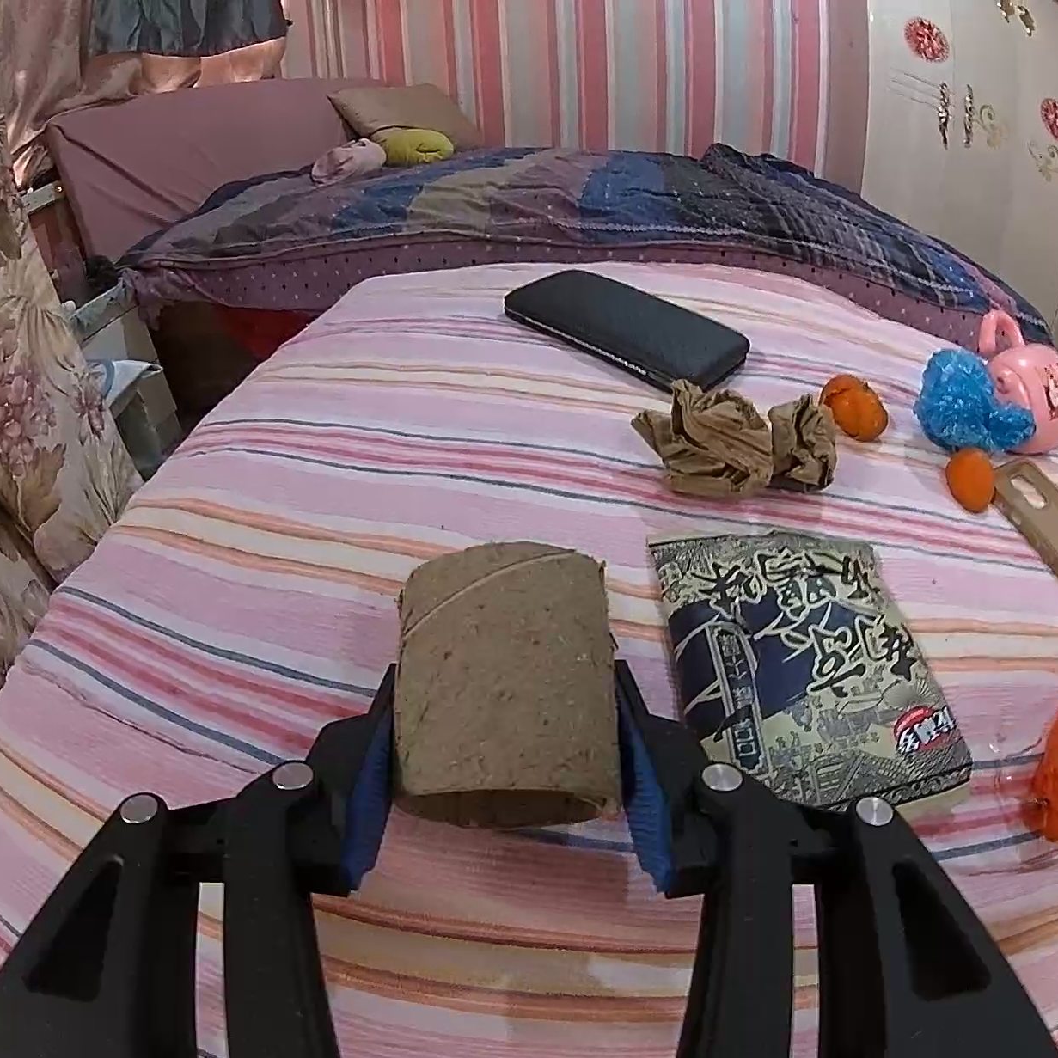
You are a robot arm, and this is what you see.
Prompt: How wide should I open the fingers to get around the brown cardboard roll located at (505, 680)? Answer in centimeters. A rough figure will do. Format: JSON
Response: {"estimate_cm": 4}

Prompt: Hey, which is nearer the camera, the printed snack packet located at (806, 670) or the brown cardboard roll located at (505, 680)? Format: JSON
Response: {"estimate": "brown cardboard roll"}

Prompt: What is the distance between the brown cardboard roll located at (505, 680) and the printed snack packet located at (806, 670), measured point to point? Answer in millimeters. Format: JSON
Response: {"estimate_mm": 105}

